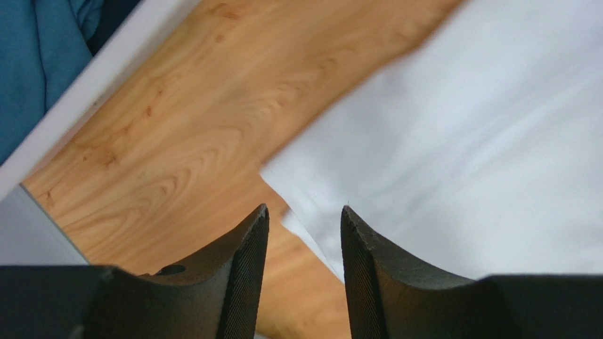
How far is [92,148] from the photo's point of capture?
11.70 inches

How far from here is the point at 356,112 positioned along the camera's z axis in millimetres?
256

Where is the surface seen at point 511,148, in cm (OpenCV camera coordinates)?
(16.9, -2.0, 24.9)

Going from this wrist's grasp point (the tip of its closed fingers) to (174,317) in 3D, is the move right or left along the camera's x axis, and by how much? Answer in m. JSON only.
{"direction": "left", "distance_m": 0.020}

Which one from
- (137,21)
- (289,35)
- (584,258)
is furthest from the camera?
(584,258)

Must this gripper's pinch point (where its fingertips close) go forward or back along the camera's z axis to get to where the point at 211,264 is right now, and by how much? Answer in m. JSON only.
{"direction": "back", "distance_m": 0.072}

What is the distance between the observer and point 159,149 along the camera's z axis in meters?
0.289

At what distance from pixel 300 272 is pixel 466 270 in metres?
0.160

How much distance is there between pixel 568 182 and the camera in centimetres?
25.1

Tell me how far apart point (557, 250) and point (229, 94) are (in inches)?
12.69

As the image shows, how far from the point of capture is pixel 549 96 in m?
0.234

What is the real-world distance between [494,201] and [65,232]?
43.6 centimetres

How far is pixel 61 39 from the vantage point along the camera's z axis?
0.693 ft

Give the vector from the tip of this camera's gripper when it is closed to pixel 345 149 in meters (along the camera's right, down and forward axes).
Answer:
(0.035, -0.040, 0.117)

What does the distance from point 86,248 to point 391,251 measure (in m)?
0.370

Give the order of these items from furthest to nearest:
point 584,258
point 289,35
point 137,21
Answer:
point 584,258
point 289,35
point 137,21

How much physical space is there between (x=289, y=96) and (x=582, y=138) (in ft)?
0.776

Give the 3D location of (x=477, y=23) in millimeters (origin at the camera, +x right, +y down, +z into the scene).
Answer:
(128, -111, 225)

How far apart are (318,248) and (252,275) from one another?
0.208m

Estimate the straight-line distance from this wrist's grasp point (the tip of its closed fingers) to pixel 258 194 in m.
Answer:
0.148

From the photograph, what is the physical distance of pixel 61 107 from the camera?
0.172 m

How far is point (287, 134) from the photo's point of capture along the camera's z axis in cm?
27.0

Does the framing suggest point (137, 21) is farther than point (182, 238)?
No

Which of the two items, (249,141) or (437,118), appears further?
(249,141)

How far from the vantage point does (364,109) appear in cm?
25.4

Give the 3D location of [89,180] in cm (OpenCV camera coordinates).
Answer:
(-22.0, 0.8, 30.9)

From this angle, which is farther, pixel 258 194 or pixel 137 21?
pixel 258 194
